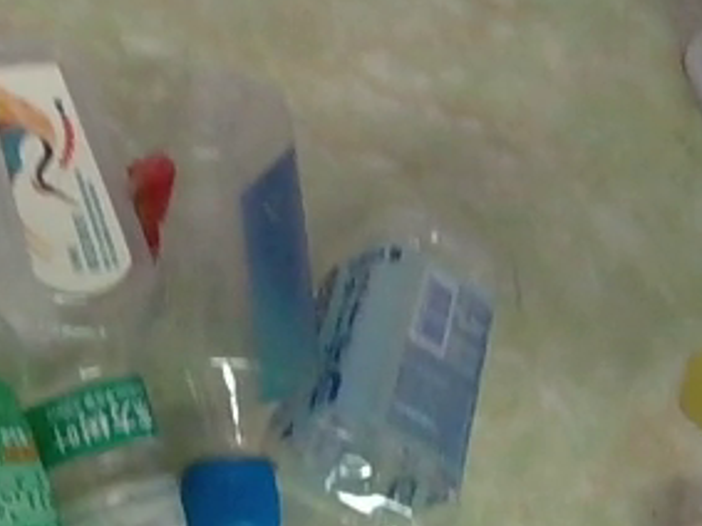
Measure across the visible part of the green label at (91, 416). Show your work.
Actual size ≈ 1.9 cm
Endpoints: (82, 387), (102, 451)
Size in pixels = sqrt((102 - 82)^2 + (451 - 387)^2) = 67 px
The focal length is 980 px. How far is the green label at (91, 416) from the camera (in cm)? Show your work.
Distance = focal length * actual size / size in pixels = 980 * 1.9 / 67 = 27.8 cm
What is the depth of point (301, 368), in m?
0.315
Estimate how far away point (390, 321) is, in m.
0.330
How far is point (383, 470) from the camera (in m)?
0.300
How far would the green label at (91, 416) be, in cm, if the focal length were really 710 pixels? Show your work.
Distance = focal length * actual size / size in pixels = 710 * 1.9 / 67 = 20.1 cm
